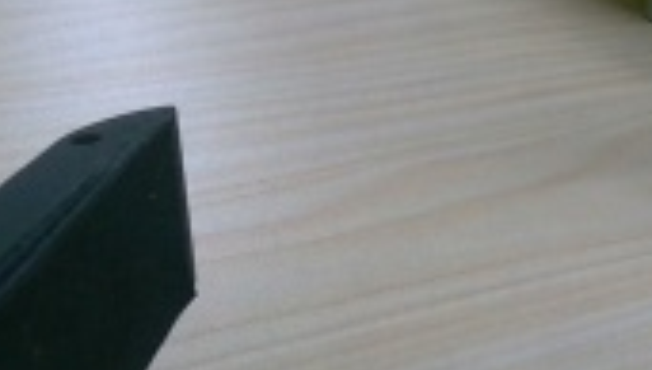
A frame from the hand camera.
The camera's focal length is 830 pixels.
i need the depth for the spot at pixel <577, 158>
[1] 9 inches [2] 4 inches [3] 2 inches
1
Q: distance between the spot at pixel <642, 59> and the spot at pixel <577, 158>?
[1] 1 inch [2] 3 inches
2
Is the spot at pixel <272, 127> less than 7 inches from the camera?
[1] No [2] Yes
1
I want to know how far the spot at pixel <409, 200> is from the spot at pixel <154, 314>.
[1] 8 inches [2] 5 inches
2
